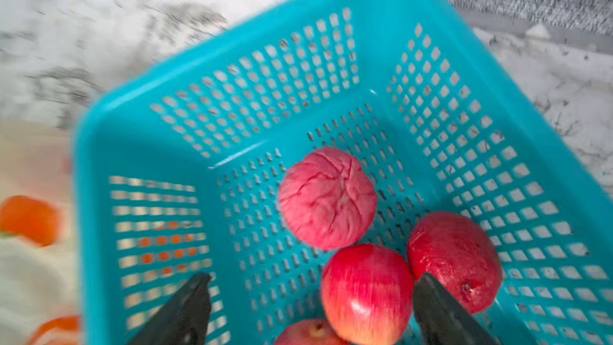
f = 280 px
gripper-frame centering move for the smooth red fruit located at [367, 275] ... 3.4 cm to the right and 6.7 cm down.
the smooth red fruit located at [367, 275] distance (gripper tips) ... 9.7 cm.
